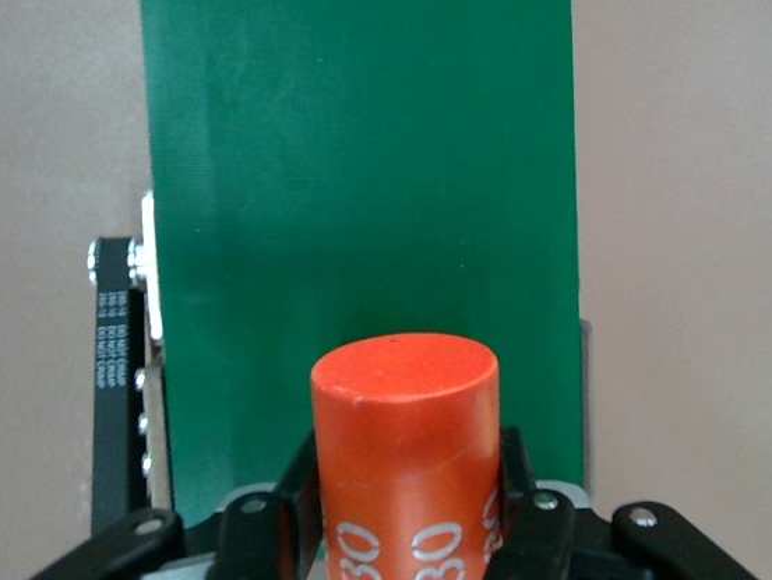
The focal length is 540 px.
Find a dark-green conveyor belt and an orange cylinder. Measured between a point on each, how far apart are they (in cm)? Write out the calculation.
Dark-green conveyor belt: pixel (348, 119), depth ≈ 18.5 cm
Orange cylinder: pixel (404, 419), depth ≈ 11.4 cm
Difference in the image plane ≈ 8.4 cm
Depth difference = 18.5 − 11.4 = 7.1 cm
Distance = √(difference in the image plane² + depth difference²) = √(8.4² + 7.1²) = 11.0 cm
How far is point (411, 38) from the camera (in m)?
0.190
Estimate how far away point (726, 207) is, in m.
0.322
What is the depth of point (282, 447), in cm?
18.5
